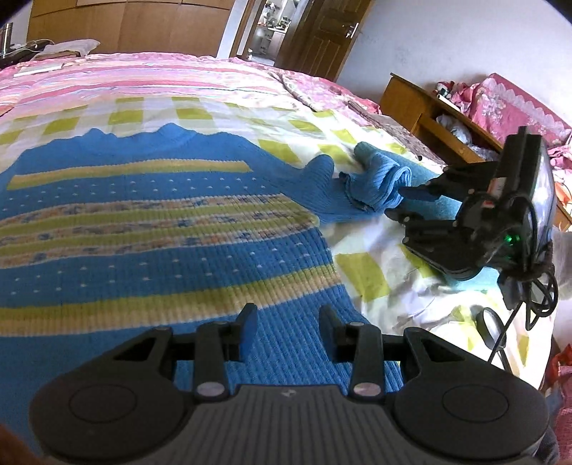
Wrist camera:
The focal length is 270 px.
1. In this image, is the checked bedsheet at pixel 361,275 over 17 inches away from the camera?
No.
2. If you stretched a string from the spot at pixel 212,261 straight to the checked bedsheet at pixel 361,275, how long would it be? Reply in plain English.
A string stretched from the spot at pixel 212,261 to the checked bedsheet at pixel 361,275 would measure 5.6 inches.
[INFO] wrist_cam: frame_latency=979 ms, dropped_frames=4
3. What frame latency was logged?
979 ms
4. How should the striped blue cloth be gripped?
Pinch it gently at an edge or corner, then lift slowly so it doesn't bunch up.
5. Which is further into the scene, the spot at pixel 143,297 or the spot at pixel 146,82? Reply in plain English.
Of the spot at pixel 143,297 and the spot at pixel 146,82, the more distant from the viewpoint is the spot at pixel 146,82.
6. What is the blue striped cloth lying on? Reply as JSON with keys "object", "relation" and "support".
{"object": "blue striped cloth", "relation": "on", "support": "green and white checked sheet"}
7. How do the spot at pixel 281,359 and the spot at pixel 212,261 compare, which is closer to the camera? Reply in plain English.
When the spot at pixel 281,359 and the spot at pixel 212,261 are compared by distance to the camera, the closer is the spot at pixel 281,359.
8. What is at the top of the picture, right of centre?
It is a brown wooden door, standing open.
